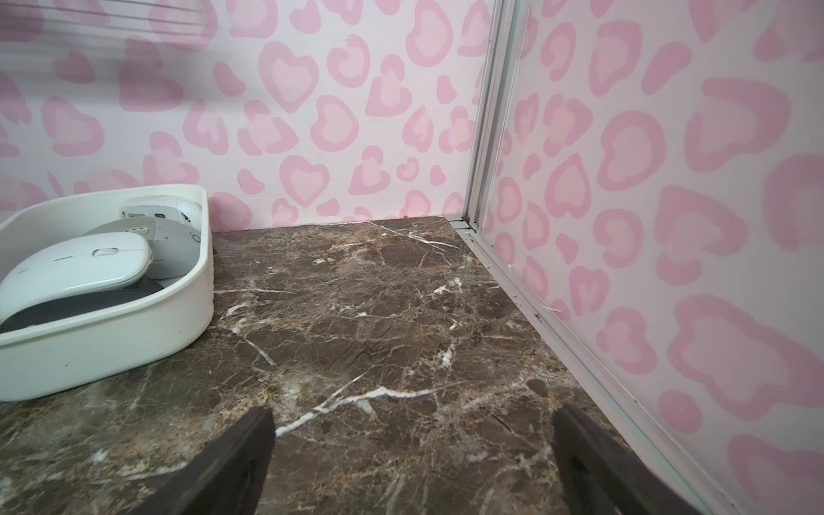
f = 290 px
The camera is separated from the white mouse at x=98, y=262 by 244 mm.
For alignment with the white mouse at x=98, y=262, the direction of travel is left.
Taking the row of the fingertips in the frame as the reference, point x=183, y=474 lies below it.
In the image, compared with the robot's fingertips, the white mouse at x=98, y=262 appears higher.
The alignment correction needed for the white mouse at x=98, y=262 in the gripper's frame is 265 mm left and 24 mm down.
